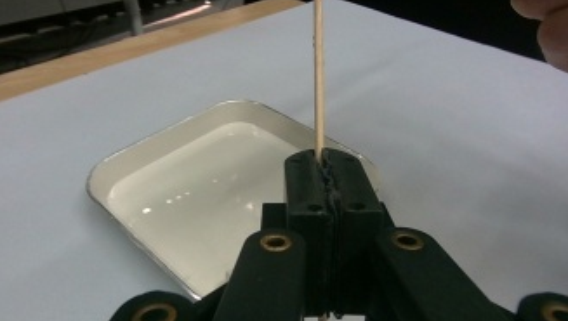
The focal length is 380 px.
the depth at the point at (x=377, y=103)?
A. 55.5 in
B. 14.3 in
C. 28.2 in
B. 14.3 in
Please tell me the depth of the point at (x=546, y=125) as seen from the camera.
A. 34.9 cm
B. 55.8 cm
A. 34.9 cm
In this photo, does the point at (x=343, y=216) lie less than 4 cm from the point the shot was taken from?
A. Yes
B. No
B. No
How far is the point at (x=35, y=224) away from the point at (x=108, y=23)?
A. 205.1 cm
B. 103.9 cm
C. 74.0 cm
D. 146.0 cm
A. 205.1 cm
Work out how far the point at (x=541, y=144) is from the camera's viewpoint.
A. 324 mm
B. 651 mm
A. 324 mm
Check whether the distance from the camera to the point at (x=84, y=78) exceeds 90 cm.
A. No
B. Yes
A. No
